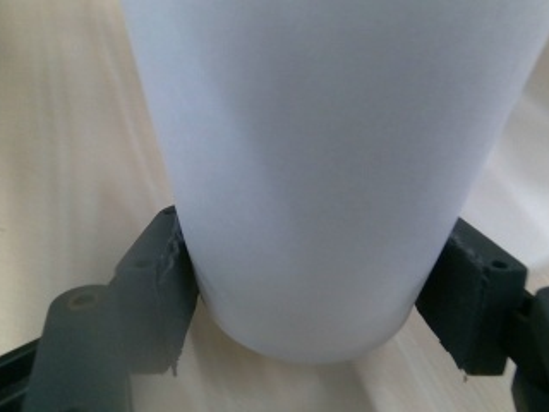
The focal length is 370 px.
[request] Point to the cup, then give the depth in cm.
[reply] (x=326, y=163), 4.6 centimetres
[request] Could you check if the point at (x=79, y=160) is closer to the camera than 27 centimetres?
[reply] yes
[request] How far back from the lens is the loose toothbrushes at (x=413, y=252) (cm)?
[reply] not visible
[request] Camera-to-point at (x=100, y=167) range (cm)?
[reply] 13.1 centimetres
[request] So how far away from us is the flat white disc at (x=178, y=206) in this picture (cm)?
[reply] not in frame
